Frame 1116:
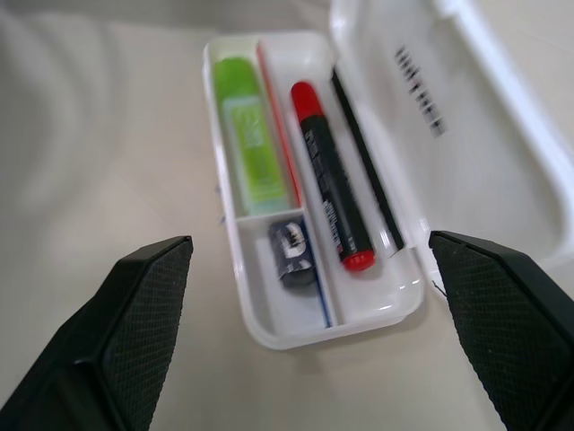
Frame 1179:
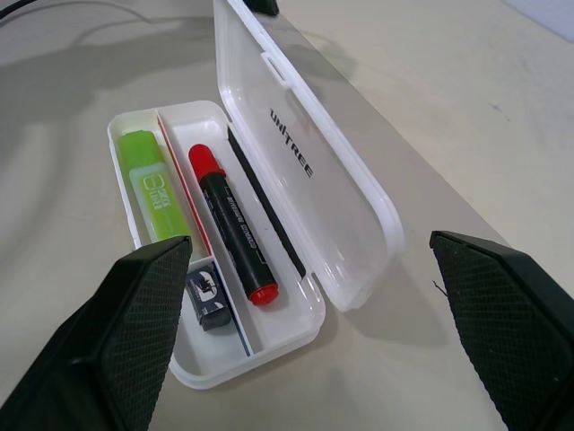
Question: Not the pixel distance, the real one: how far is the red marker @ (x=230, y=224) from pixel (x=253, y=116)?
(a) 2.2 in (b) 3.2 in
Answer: (b)

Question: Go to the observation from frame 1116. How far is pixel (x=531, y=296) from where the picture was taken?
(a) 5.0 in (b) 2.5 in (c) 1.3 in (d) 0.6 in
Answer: (b)

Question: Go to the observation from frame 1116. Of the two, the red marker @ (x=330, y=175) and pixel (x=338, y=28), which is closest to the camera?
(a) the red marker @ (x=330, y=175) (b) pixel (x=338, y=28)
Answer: (a)

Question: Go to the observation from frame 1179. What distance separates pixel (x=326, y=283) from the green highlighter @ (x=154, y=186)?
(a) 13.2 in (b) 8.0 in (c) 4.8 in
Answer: (c)

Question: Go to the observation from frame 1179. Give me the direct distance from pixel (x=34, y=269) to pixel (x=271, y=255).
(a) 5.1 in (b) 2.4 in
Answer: (a)

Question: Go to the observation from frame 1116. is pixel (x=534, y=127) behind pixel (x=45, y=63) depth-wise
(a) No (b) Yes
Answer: (a)

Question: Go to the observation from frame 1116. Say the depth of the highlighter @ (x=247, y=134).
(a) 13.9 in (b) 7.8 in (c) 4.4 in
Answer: (b)

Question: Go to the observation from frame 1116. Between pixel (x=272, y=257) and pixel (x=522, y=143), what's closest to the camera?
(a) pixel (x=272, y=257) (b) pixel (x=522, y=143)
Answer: (b)

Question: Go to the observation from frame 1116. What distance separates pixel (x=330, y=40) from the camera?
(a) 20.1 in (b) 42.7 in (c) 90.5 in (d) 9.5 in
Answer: (d)

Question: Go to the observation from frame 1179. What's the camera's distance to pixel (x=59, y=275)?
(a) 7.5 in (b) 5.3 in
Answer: (a)

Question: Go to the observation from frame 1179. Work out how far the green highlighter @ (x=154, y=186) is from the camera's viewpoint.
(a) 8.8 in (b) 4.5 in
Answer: (a)

